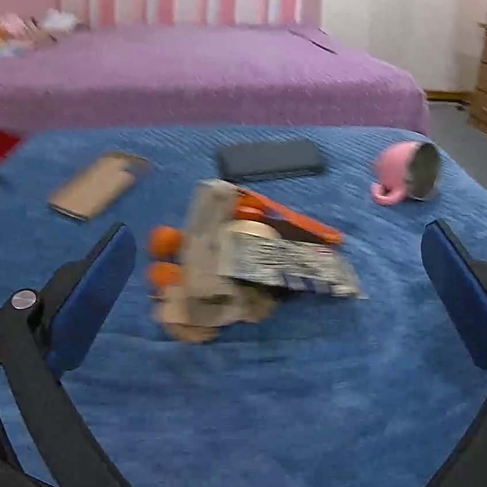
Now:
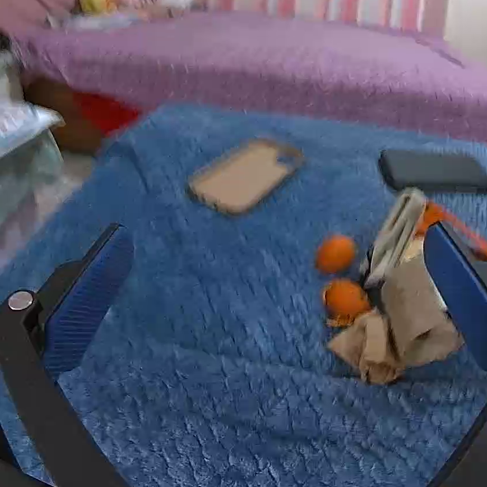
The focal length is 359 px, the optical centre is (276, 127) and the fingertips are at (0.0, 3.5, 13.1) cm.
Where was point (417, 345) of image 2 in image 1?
[217, 309]
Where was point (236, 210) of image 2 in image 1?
[85, 217]
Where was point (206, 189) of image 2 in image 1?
[62, 203]
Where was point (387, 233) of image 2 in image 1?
[190, 221]
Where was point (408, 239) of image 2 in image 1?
[217, 224]
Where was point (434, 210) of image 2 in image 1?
[244, 194]
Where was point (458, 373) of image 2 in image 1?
[273, 334]
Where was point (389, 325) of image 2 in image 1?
[186, 293]
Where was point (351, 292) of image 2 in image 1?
[172, 271]
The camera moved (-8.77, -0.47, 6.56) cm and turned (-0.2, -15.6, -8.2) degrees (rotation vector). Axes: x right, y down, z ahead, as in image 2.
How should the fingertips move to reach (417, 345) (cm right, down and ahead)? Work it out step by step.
In image 1: (217, 309)
Lens distortion: too large to triangulate
Depth by eye ≈ 16.9 cm
Right of the camera ≈ 8.3 cm
Down from the camera ≈ 12.8 cm
From the fingertips = (right, down, depth) − fingertips = (8.3, 12.8, 16.9) − (0.0, 3.5, 13.1) = (8.3, 9.3, 3.8) cm
Is that point where the fingertips would close? no
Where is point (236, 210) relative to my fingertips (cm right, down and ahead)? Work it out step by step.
In image 1: (85, 217)
Lens distortion: too large to triangulate
Depth by eye ≈ 33.9 cm
Right of the camera ≈ -3.8 cm
Down from the camera ≈ 8.1 cm
From the fingertips = (right, down, depth) − fingertips = (-3.8, 8.1, 33.9) − (0.0, 3.5, 13.1) = (-3.8, 4.6, 20.8) cm
Is that point where the fingertips would close? no
